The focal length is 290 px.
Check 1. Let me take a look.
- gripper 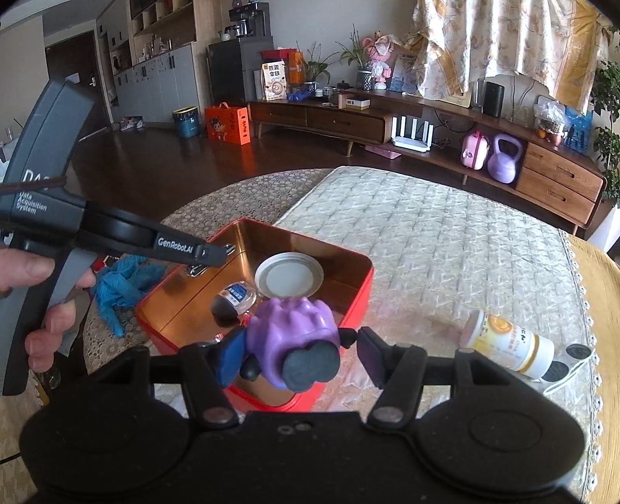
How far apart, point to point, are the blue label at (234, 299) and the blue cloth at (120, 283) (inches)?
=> Approximately 5.9 inches.
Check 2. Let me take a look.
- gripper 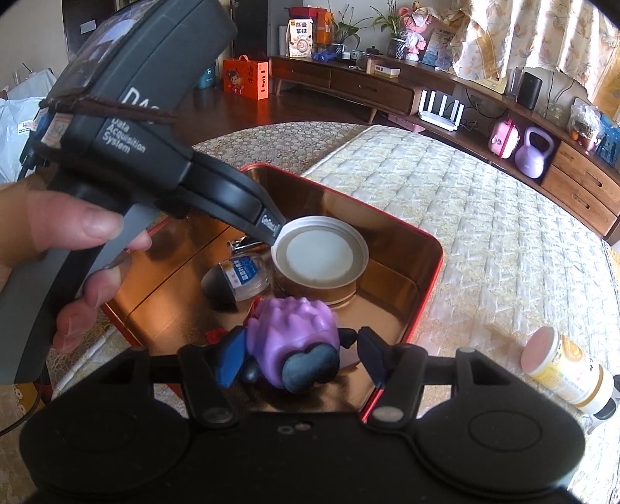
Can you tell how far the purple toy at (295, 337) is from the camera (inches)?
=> Approximately 4.9 inches.
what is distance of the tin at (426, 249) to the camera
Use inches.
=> Approximately 7.9 inches.
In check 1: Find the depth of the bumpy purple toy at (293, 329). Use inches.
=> Approximately 5.0 inches.
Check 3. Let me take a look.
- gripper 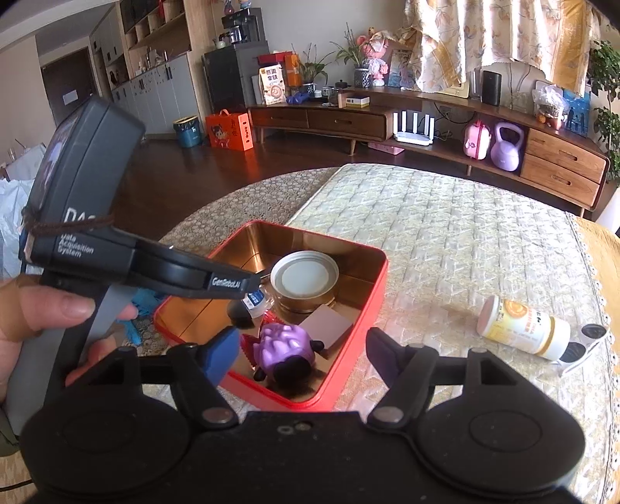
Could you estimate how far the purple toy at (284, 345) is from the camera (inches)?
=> Approximately 9.1 inches.
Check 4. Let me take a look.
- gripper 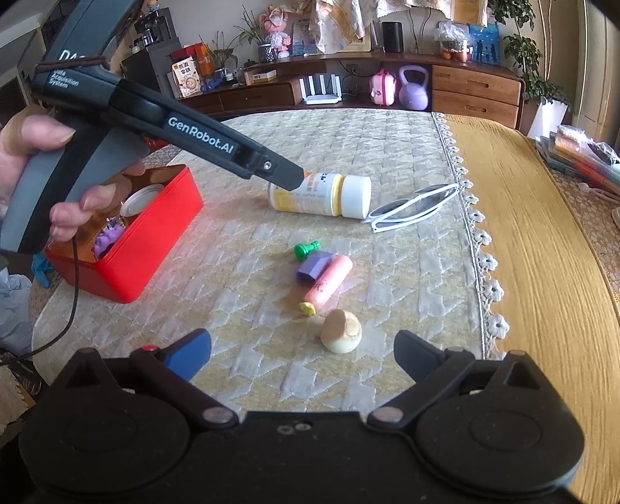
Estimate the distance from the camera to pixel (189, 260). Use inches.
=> Approximately 11.7 inches.
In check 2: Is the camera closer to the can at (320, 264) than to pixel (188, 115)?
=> Yes.
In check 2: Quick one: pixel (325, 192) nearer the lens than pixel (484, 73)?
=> Yes.
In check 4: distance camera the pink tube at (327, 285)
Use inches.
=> Approximately 9.0 inches.
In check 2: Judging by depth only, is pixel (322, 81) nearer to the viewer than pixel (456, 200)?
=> No.
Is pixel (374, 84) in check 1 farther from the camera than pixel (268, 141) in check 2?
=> Yes.
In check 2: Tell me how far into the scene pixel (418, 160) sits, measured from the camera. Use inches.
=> Approximately 15.2 inches.
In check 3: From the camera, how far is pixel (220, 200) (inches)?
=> Approximately 22.0 inches.
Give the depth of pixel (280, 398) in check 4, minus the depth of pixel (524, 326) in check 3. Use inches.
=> -1.3 inches.
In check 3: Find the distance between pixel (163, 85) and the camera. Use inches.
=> Approximately 97.2 inches.
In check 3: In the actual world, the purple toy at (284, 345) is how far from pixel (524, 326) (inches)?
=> Approximately 9.1 inches.
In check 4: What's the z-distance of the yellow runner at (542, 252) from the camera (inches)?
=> Approximately 8.9 inches.
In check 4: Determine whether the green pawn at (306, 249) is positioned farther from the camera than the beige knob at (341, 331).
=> Yes.
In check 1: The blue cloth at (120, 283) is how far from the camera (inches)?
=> Approximately 11.9 inches.
